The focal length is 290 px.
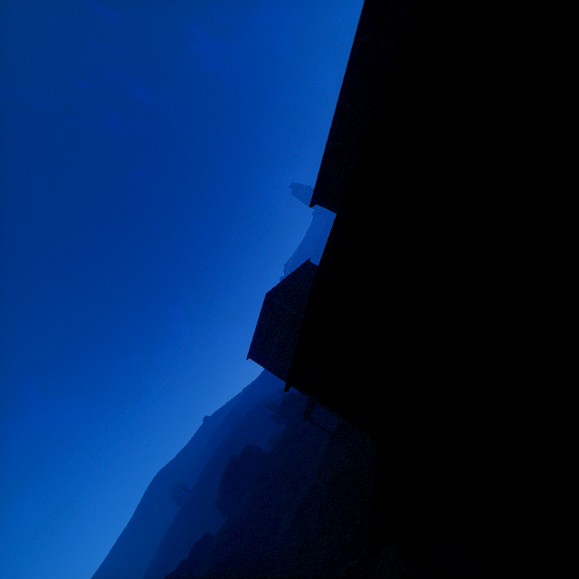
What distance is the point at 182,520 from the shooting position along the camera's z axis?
64812 mm

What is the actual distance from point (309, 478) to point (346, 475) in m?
18.0

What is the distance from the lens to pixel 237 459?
49.3m

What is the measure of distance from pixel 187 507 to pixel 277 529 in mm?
47202

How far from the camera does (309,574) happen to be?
1627 centimetres

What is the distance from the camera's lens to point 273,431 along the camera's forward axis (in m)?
67.4

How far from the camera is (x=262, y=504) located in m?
35.6

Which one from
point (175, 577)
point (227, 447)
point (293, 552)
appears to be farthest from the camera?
point (227, 447)

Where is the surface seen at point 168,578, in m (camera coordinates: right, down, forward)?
(-13.87, 33.20, 33.25)

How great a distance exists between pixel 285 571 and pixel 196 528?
183 ft

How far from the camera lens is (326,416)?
39969 millimetres

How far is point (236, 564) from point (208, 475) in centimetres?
4923

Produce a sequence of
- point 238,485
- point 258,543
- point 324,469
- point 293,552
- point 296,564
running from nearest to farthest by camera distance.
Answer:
point 296,564
point 293,552
point 324,469
point 258,543
point 238,485

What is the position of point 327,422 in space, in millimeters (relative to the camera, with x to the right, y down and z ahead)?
(5176, 17962, 38969)

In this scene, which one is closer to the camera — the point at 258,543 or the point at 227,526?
the point at 258,543

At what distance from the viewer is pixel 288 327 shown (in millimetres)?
24125

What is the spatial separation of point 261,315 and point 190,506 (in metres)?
65.0

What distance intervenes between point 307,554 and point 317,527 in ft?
4.74

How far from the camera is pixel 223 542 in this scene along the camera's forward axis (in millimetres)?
34062

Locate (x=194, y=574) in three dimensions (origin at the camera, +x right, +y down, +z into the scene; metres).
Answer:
(-10.55, 31.86, 32.31)

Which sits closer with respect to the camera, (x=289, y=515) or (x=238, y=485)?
(x=289, y=515)

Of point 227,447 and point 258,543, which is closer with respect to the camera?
point 258,543

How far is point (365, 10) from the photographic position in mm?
9531
